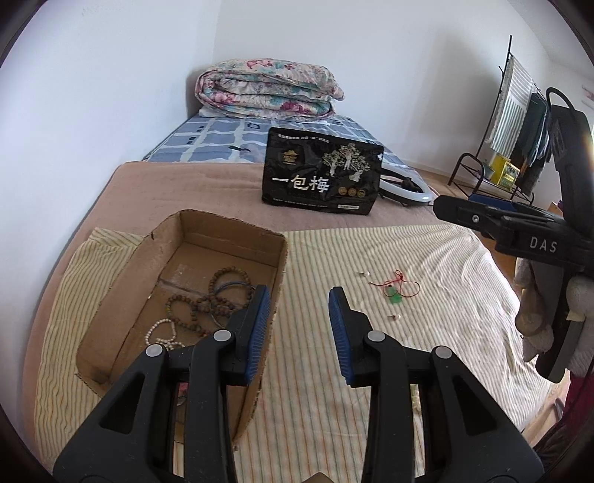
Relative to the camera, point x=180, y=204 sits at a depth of 15.8 inches.
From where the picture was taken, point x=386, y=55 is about 47.5 inches away.
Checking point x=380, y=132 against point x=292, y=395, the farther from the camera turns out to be point x=380, y=132.
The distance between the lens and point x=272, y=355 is 9.1 inches.
